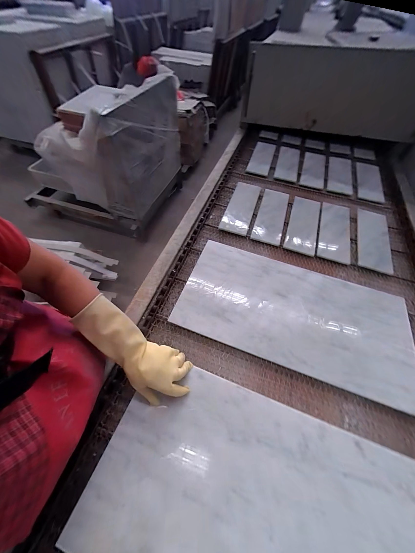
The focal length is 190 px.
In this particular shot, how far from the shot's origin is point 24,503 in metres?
0.189

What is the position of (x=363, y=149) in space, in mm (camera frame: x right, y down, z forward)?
(887, -721, 1092)

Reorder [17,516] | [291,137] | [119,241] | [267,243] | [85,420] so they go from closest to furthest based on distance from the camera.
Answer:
[17,516] < [85,420] < [267,243] < [291,137] < [119,241]

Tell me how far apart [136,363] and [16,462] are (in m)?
0.194

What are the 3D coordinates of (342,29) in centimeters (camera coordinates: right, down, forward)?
(89.2, -163.6, 127.0)

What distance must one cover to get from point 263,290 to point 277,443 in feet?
1.121

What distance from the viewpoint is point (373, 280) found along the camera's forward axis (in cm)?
63.0

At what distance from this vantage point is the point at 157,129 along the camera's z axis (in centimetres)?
120.3

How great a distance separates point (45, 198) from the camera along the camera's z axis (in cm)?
165.7

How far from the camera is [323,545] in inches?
12.37

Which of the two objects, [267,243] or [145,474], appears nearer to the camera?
[145,474]

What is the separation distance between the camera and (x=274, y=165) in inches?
37.27

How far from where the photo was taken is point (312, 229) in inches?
28.28

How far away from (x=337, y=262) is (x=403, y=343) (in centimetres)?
27.7

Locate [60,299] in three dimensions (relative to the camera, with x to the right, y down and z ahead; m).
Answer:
(-0.248, 0.038, 0.323)

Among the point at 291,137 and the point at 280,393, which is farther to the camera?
the point at 291,137

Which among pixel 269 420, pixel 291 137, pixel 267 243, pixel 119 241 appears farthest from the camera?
pixel 119 241

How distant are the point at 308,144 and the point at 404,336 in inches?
42.44

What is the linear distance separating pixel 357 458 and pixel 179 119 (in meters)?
2.074

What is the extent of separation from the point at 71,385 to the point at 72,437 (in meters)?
0.065

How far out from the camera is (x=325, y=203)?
79.9cm

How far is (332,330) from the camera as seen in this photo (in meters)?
0.505

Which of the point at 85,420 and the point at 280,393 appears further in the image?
the point at 280,393
